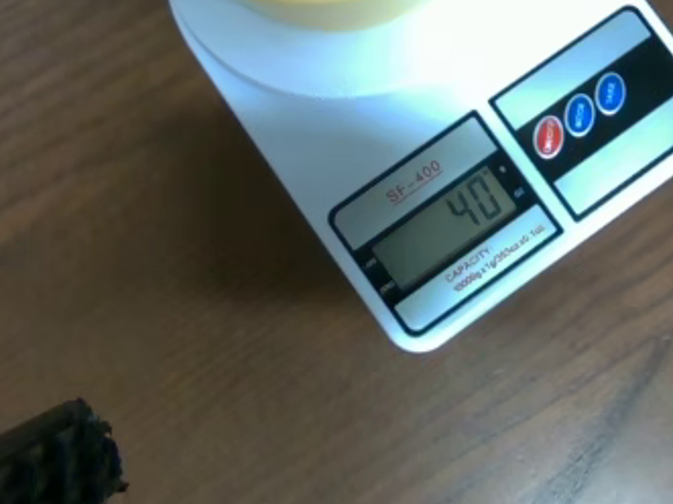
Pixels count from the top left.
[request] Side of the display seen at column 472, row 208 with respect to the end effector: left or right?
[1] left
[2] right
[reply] [2] right
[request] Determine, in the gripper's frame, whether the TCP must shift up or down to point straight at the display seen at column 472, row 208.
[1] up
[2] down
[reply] [2] down
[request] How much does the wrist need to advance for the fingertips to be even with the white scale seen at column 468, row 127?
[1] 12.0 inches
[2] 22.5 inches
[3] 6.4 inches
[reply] [3] 6.4 inches
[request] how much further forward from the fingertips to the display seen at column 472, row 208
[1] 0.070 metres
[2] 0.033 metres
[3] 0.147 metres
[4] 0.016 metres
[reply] [3] 0.147 metres
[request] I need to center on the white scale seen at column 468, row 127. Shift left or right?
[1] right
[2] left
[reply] [1] right
